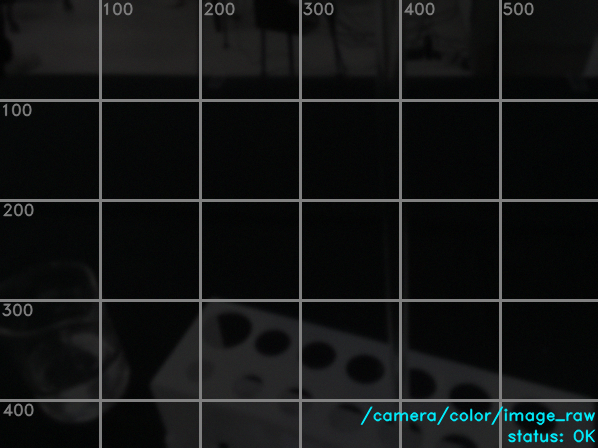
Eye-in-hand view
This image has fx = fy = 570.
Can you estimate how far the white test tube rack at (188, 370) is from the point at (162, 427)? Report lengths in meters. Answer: 0.099
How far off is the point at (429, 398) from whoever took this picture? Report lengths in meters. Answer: 0.302
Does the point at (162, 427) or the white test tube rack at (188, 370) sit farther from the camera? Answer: point at (162, 427)
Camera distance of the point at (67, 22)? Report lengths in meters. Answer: 3.270
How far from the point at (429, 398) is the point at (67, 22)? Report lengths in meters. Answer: 3.506
